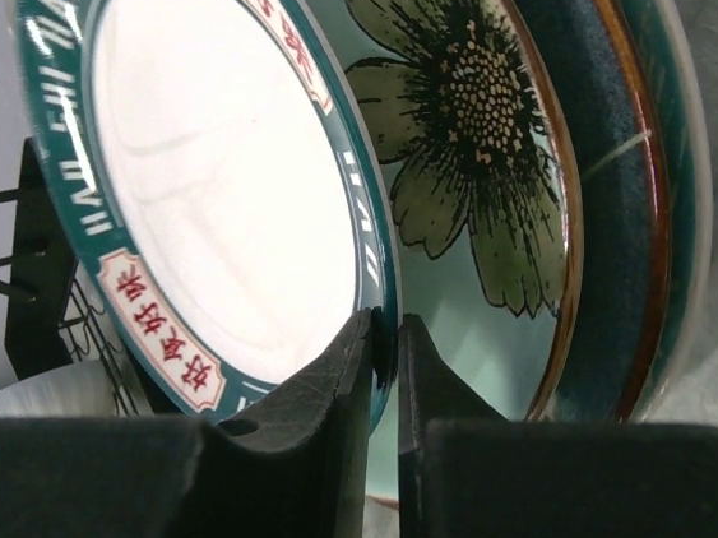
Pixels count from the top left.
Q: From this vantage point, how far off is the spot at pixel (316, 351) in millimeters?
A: Maybe 194 millimetres.
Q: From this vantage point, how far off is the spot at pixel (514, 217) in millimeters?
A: Maybe 124 millimetres.
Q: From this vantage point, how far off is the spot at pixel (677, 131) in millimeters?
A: Maybe 97 millimetres.
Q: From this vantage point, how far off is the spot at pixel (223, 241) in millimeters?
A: Maybe 214 millimetres.
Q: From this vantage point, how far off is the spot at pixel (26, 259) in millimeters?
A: Maybe 428 millimetres.
